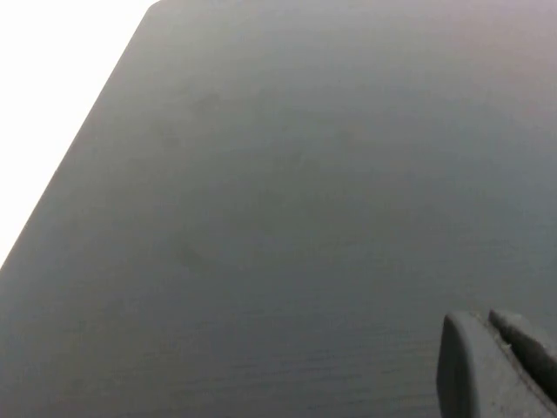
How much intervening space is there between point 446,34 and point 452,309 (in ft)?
0.86

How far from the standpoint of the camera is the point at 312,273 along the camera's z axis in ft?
0.69

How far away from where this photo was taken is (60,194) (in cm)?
27.5

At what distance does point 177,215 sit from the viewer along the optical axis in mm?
251

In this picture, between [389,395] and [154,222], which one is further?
[154,222]

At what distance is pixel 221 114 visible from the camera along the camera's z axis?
0.33 metres

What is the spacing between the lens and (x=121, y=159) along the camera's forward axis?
0.30 meters

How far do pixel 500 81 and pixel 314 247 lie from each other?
0.584 ft

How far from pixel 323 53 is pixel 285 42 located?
40 millimetres

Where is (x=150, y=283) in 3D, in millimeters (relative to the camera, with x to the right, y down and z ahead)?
(-53, 28, 216)

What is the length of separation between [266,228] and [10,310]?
10.9cm

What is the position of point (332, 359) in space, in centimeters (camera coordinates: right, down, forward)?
(1.8, 4.9, 17.8)

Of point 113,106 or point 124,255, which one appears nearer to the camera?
point 124,255

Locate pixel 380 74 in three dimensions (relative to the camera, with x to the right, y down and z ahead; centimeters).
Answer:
(6.5, -9.2, 34.7)

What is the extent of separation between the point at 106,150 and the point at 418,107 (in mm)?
181

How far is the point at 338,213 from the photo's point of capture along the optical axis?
239 millimetres

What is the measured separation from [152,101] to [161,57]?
0.257 ft

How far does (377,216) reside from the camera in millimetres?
235

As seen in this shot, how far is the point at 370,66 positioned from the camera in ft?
1.17

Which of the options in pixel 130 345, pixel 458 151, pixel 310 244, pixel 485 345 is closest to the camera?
pixel 485 345

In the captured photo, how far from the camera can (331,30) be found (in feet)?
1.38

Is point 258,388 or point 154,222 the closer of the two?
point 258,388

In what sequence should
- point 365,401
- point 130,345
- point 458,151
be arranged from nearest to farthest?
1. point 365,401
2. point 130,345
3. point 458,151
